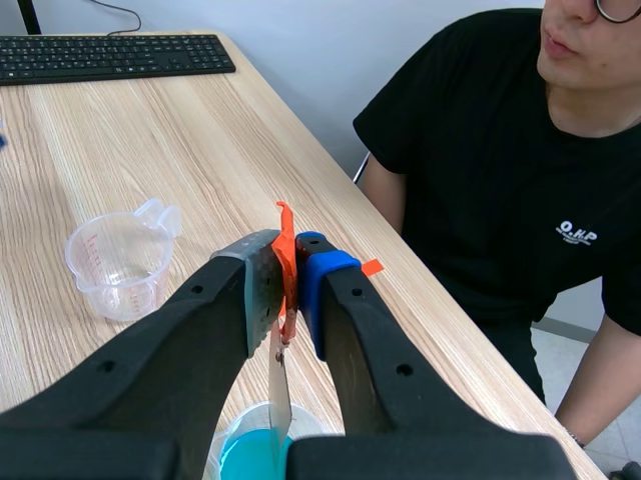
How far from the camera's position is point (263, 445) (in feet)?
1.101

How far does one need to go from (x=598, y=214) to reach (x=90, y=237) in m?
0.617

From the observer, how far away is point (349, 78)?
892 millimetres

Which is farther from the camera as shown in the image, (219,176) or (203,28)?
(203,28)

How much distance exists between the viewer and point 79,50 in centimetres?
66.3

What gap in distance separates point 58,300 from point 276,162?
0.359 m

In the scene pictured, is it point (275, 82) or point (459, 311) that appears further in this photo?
point (275, 82)

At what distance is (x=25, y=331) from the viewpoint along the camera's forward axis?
0.386 meters

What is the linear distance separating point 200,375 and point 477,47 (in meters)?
0.582

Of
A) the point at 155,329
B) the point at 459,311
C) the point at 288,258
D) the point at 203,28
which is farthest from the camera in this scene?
the point at 203,28

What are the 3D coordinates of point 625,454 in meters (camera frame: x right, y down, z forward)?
(1.011, 0.734, 1.307)

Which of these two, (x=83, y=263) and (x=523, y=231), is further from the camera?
(x=523, y=231)

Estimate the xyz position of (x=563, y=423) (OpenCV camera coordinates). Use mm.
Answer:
(380, 298, 620)

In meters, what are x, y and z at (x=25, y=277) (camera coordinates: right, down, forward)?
(-0.326, 0.043, 0.419)

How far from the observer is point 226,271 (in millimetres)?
95

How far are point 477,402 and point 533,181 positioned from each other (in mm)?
306

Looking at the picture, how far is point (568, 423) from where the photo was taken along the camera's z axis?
0.614 meters

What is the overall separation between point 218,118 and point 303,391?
47.6 centimetres

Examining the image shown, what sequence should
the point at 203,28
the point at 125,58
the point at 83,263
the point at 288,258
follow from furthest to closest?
the point at 203,28 → the point at 125,58 → the point at 83,263 → the point at 288,258

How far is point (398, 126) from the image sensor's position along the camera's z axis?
648 millimetres

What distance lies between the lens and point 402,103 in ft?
2.074

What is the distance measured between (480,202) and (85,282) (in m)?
0.527

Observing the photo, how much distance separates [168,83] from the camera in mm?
695
